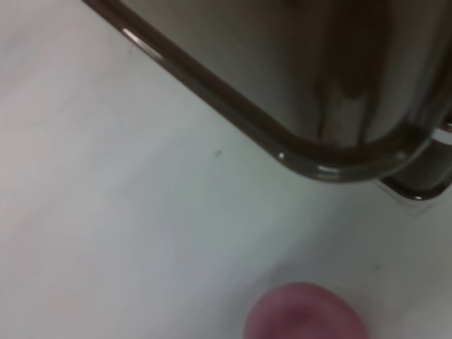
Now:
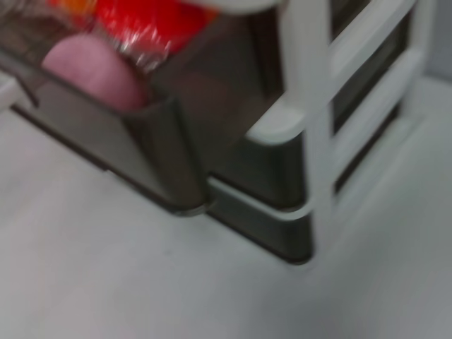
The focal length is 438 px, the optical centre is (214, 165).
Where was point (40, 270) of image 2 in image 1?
[45, 158]
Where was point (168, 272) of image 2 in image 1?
[218, 182]
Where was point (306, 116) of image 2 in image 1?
out of view
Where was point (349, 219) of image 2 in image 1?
out of view
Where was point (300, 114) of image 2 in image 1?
out of view
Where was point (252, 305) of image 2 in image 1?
[339, 245]
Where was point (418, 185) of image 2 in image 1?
out of view
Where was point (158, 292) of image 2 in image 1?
[203, 208]
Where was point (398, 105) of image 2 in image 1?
out of view
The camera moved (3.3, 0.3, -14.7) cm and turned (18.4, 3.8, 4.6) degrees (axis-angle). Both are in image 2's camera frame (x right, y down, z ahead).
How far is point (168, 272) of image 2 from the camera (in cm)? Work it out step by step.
In image 1: (218, 182)
Lens distortion: small
With the camera's turn undone = (218, 182) rotated by (-18.4, -3.8, -4.6) degrees = (195, 331)
Disparity in y = 331 - 272 = 59 px
Pixels from centre = 331 - 165 = 166 px
Depth = (focal length * move down - pixels from centre * move ahead) / disparity = (438 * 0.3 - 166 * (-14.7)) / 59 = (131.4 - (-2440.2)) / 59 = 2571.6 / 59 = 43.6 cm
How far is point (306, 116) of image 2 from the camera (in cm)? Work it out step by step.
In image 1: out of view, so can't triangulate
Estimated depth: about 25.8 cm
